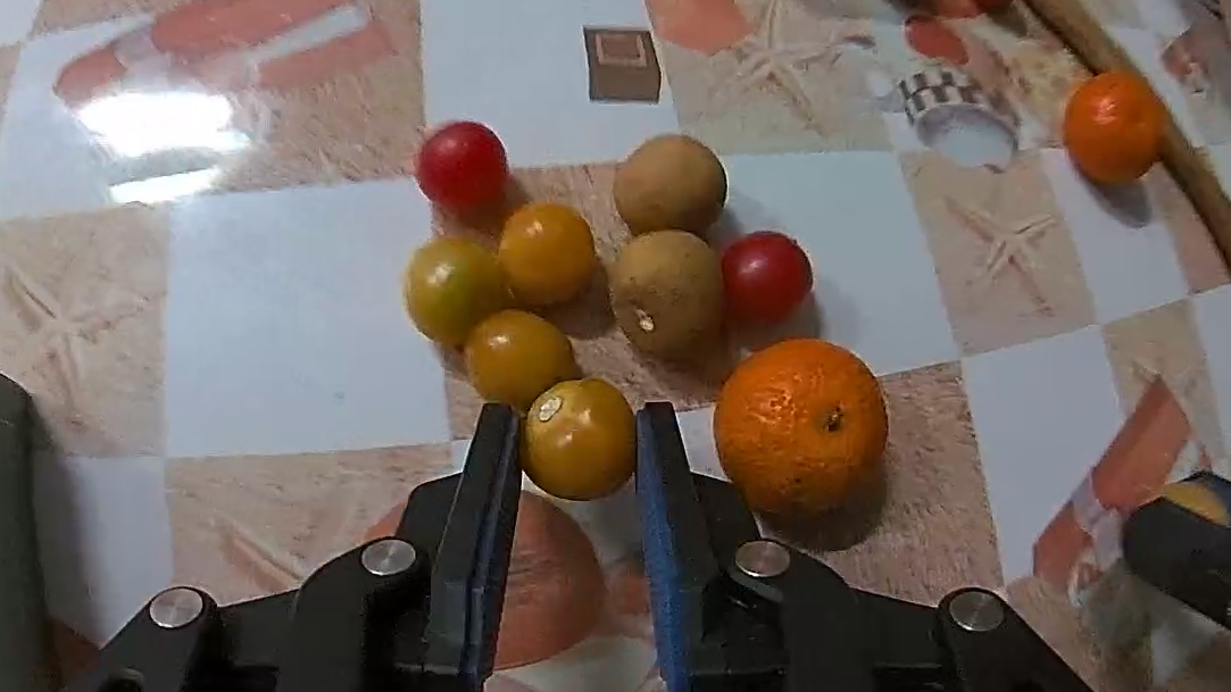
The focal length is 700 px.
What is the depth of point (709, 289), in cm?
14.3
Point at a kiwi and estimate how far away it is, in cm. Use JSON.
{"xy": [670, 274], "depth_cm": 14.2}
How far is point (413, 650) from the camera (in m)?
0.069
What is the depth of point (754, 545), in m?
0.081
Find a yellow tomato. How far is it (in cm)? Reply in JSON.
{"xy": [581, 428], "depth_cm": 11.7}
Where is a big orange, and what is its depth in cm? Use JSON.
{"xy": [801, 413], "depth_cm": 12.7}
